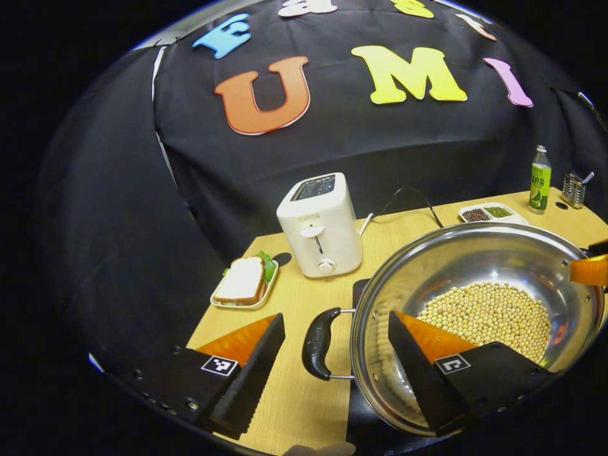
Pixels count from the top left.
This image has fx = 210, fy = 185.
Prompt: What's the straight distance from the sandwich seen at column 244, row 283 over to the white toaster seen at column 320, row 225? A rough figure will do.
Response: Around 0.18 meters

Prompt: Find the distance between the white toaster seen at column 320, row 225 and the camera. A rough figure will do.
Response: Around 0.30 meters

Prompt: Is the gap between the camera and the steel pot seen at column 474, row 253 smaller than 0.1 meters? Reply YES or NO.
Response: NO

Prompt: Tell me how far into the scene the sandwich seen at column 244, row 283 sits, measured from the camera. A rough figure will do.
Response: Around 0.34 meters

Prompt: Looking at this photo, what's the depth of the spot at pixel column 345, row 198? A rough figure will do.
Response: Around 0.29 meters

Prompt: Which one is deeper in the image, the spot at pixel column 208, row 215 or the spot at pixel column 342, row 335?
Response: The spot at pixel column 208, row 215

Prompt: When you look at this photo, can you tell me which of the two, the spot at pixel column 368, row 235 or the spot at pixel column 505, row 299, is positioned farther away from the camera that took it?
Response: The spot at pixel column 368, row 235

Prompt: Which is closest to the camera between the spot at pixel column 424, row 244 and the spot at pixel column 430, row 367?
Response: The spot at pixel column 430, row 367

